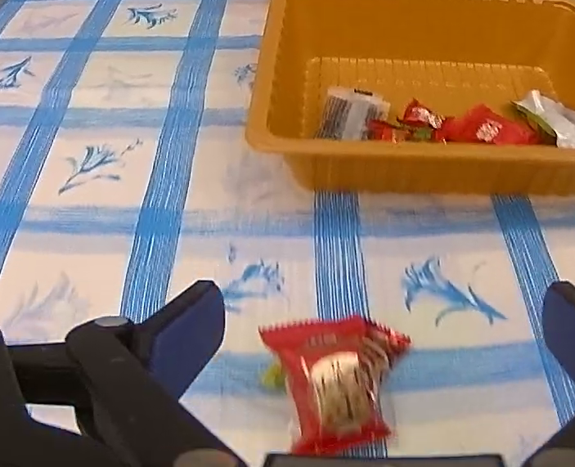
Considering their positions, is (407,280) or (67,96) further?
(67,96)

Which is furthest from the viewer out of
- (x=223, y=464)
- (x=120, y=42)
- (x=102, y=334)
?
(x=120, y=42)

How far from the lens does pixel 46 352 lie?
0.321ft

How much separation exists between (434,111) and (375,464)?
42.8 centimetres

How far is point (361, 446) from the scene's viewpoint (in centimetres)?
28.2

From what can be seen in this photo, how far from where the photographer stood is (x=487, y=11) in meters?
0.469

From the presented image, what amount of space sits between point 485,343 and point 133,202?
0.791 ft

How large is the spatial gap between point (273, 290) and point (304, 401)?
0.313 ft

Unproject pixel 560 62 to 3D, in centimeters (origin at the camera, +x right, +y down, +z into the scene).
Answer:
(23.2, -14.3, 46.9)

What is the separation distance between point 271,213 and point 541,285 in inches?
6.96

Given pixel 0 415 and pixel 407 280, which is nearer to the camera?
pixel 0 415

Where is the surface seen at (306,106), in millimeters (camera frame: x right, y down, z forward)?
(14, -98, 467)

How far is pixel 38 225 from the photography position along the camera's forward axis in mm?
389

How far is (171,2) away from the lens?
0.593 meters

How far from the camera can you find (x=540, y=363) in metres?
0.312

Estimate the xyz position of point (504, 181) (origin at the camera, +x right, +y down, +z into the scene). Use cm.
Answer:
(14.2, -3.3, 38.2)

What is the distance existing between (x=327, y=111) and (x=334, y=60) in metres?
0.096

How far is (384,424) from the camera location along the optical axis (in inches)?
11.19

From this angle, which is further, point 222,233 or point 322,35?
point 322,35

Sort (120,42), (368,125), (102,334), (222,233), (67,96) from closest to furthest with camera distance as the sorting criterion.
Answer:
(102,334) → (222,233) → (368,125) → (67,96) → (120,42)

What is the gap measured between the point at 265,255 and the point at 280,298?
0.033m

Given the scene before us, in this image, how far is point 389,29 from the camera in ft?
1.598

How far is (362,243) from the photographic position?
379 mm
